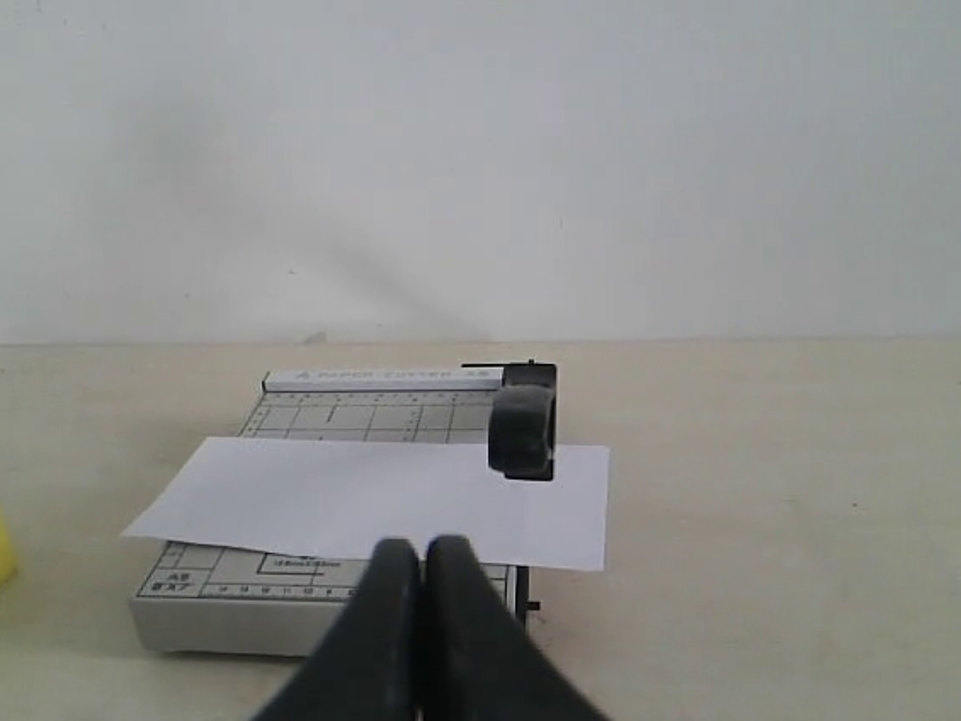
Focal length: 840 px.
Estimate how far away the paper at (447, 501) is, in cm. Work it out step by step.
True span ≈ 24.1 cm
Edges: (166, 488), (606, 509)
Span in the image = √((606 − 166)² + (509 − 488)²) = 441 px
Distance = focal length × true span / span in the image = 840 × 24.1 / 441 = 45.9 cm
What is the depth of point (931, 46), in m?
0.563
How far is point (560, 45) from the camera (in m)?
0.596
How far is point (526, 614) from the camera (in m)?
0.374
